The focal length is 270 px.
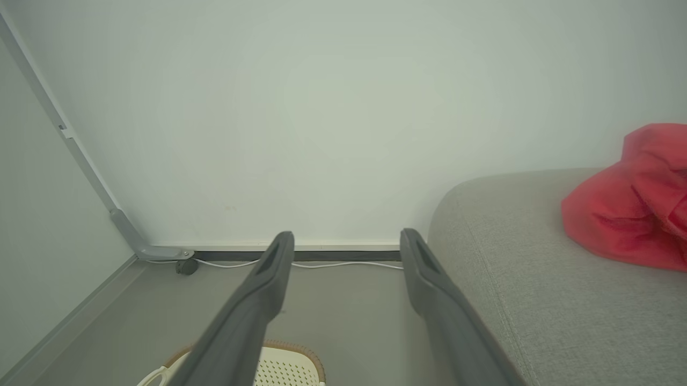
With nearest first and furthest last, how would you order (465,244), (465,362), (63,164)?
1. (465,362)
2. (465,244)
3. (63,164)

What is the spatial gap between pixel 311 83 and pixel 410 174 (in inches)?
12.35

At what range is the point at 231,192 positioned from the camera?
0.767m

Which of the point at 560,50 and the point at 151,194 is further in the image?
the point at 151,194

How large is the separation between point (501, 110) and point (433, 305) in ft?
2.018

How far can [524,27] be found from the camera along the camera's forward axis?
0.465 metres

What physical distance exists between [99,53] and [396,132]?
2.344 ft

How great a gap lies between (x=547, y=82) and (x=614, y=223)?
406 millimetres

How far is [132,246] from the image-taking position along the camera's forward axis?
88.0cm

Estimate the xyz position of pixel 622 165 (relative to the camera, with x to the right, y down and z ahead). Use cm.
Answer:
(26.9, -4.7, 24.2)

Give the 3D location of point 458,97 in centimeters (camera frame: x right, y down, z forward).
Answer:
(24.2, -24.4, 54.9)

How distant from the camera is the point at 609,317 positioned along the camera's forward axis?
212mm

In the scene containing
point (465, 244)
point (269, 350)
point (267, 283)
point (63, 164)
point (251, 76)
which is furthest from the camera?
point (63, 164)

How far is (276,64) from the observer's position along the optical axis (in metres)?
0.559

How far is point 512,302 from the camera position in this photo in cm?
26.3

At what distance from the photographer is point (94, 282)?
2.511ft

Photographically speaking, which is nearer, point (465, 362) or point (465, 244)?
point (465, 362)

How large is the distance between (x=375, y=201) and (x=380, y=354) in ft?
1.222

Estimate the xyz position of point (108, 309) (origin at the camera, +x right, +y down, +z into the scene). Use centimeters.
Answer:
(-72.5, 29.6, 79.8)

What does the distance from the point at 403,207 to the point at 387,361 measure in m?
0.377

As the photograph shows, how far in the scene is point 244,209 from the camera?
0.797 metres

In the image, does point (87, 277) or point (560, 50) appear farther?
point (87, 277)

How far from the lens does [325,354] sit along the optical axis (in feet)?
1.949
